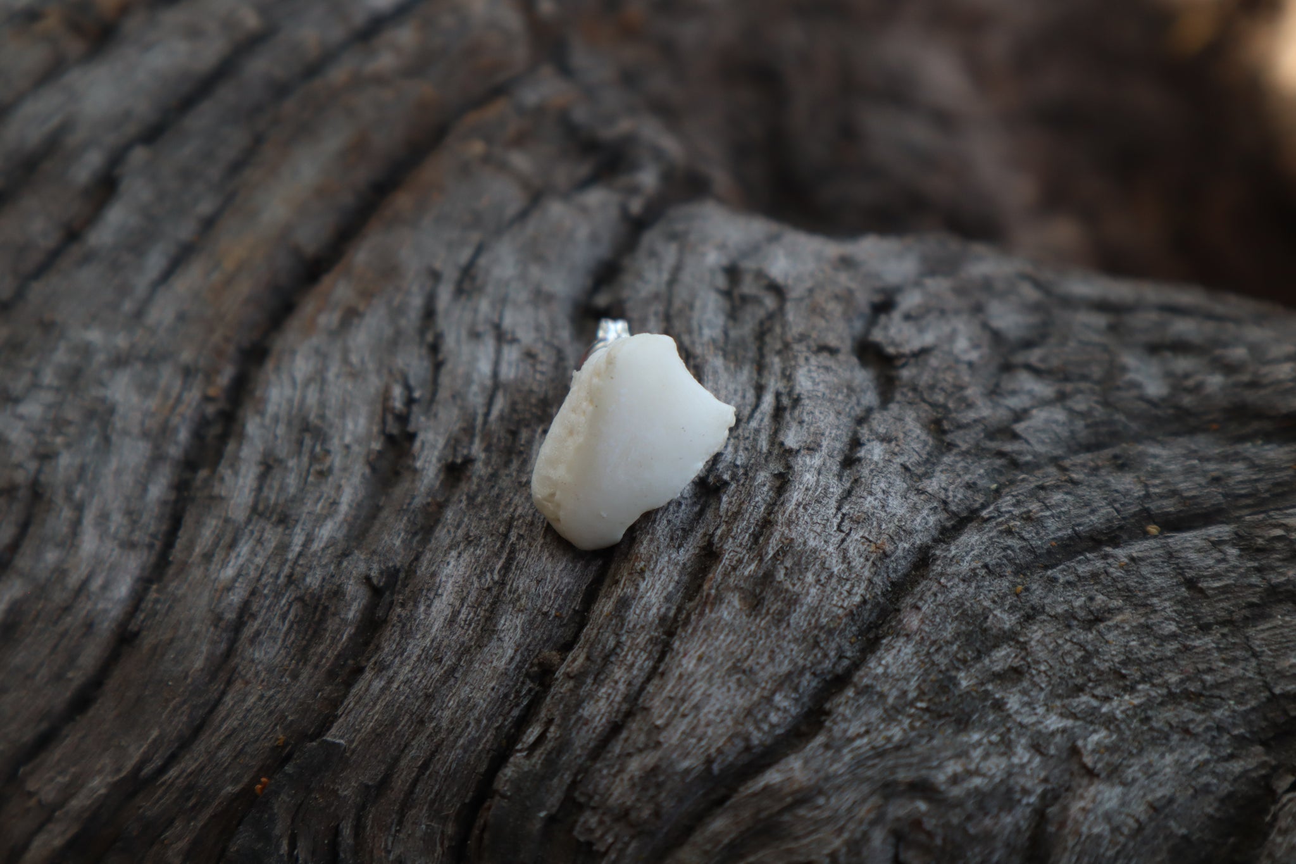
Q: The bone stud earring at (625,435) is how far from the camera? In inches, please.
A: approximately 2.3 inches
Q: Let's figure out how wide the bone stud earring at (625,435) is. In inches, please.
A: approximately 0.4 inches
